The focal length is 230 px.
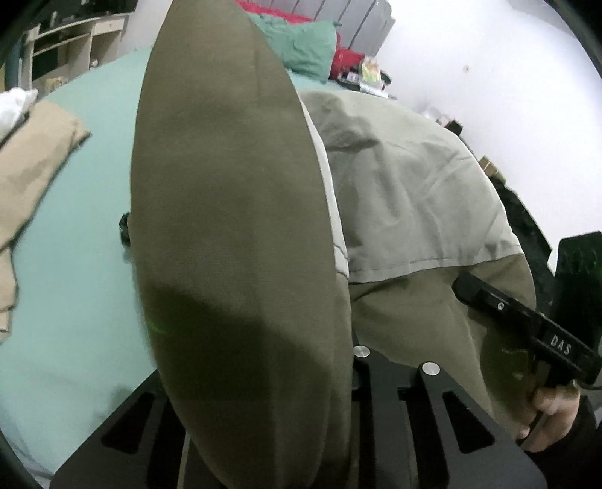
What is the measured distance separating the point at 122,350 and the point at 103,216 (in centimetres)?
14.2

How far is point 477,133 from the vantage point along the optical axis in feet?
4.773

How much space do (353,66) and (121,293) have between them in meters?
1.433

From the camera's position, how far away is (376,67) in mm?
1024

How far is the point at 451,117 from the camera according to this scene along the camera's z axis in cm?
169.6

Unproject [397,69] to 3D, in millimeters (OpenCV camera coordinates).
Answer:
(834, -1481, 1379)

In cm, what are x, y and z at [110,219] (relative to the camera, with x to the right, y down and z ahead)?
(-19.6, -2.9, 18.2)

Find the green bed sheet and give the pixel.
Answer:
[75, 245]

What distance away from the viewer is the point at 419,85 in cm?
148.9

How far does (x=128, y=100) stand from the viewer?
1.039 feet

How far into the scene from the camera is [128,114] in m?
0.290

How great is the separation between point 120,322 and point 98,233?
9.8 centimetres

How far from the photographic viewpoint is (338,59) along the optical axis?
3.008 feet

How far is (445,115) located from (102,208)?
251.8cm

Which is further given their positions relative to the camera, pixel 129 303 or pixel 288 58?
pixel 288 58

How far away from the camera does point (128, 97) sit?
0.326 meters

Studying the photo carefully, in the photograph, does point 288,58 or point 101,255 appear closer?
point 101,255

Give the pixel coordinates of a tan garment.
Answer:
(34, 169)
